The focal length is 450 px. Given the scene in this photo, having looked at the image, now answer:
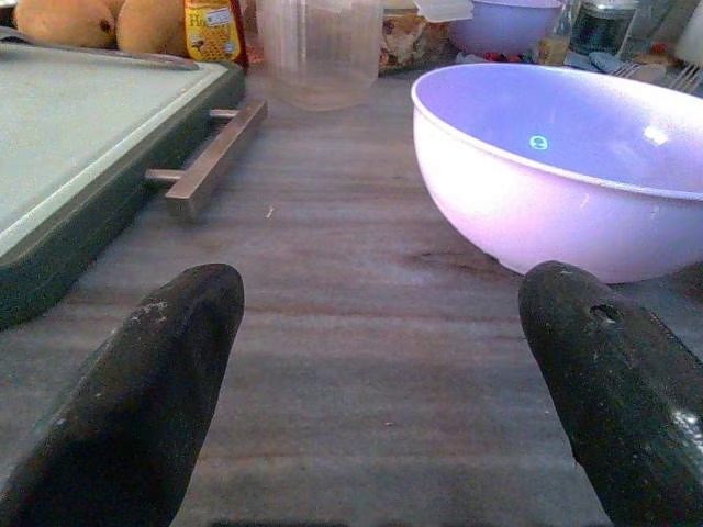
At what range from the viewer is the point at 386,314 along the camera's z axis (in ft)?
0.535

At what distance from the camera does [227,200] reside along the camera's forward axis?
0.216 m

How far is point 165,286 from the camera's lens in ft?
0.265

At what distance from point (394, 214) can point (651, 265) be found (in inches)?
4.30

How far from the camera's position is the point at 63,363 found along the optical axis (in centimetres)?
13.6

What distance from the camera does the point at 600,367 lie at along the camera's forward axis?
0.068m

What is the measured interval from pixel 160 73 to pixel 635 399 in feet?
1.142

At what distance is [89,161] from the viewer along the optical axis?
198 mm

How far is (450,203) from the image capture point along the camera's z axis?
161 millimetres

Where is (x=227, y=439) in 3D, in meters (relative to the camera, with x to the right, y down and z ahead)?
(-0.036, 0.048, 0.121)

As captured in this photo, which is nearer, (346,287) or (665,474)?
(665,474)

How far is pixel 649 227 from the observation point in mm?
128

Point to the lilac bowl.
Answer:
(571, 164)

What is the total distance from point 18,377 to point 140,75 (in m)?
0.247

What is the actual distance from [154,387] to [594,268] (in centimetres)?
14.1

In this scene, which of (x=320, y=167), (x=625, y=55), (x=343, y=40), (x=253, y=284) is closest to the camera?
(x=253, y=284)

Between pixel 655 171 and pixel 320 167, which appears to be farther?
pixel 320 167

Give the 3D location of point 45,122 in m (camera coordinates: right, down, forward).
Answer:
(-0.165, -0.076, 0.230)
